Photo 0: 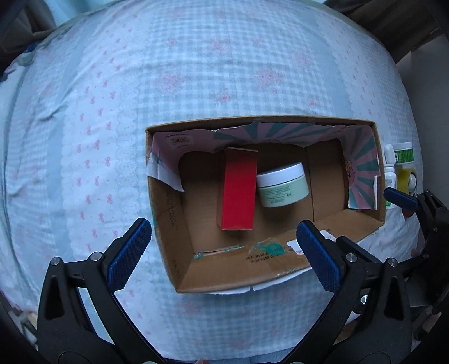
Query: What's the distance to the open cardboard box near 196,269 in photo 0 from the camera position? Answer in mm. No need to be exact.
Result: Depth: 183 mm.
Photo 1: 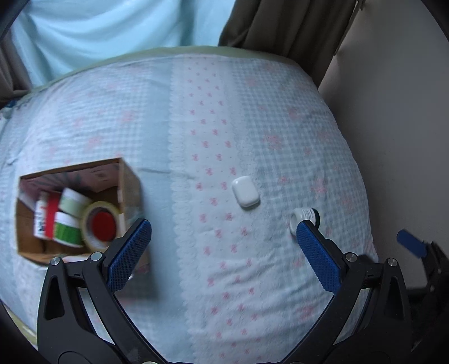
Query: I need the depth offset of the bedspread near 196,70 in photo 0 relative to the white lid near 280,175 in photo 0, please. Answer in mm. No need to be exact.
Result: 56 mm behind.
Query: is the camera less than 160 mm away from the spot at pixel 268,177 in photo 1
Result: No
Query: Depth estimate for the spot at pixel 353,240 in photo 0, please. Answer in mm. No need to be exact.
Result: Roughly 168 mm.
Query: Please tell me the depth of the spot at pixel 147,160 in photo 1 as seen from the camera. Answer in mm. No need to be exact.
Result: About 325 mm from the camera.
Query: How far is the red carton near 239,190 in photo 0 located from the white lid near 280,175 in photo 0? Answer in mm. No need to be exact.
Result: It's about 53 mm.
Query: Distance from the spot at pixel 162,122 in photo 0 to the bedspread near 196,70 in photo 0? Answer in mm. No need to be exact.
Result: Estimated: 107 mm.
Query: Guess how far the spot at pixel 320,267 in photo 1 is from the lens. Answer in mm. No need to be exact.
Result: 71 mm from the camera.
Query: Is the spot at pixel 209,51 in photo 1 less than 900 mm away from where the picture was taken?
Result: Yes
